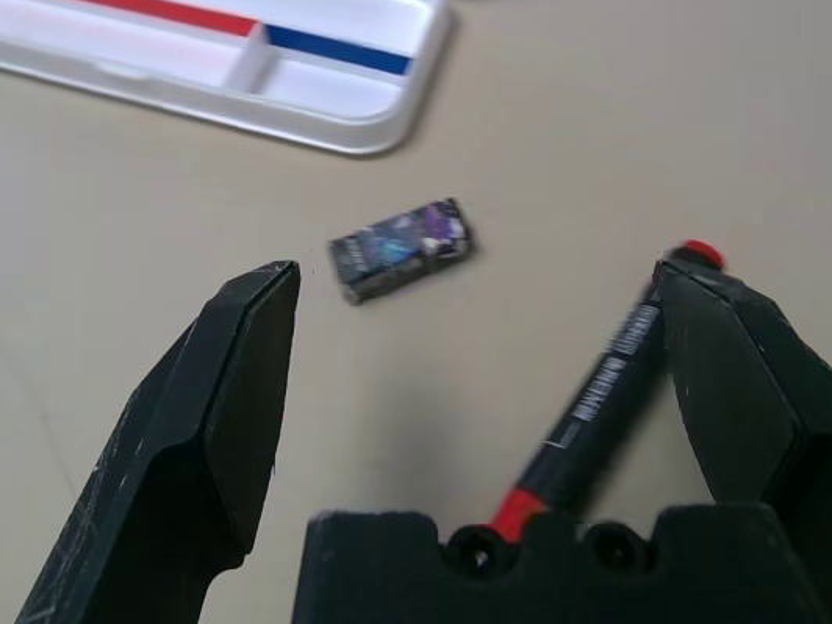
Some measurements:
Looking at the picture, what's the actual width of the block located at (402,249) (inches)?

0.8 in

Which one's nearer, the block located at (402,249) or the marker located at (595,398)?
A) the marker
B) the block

A

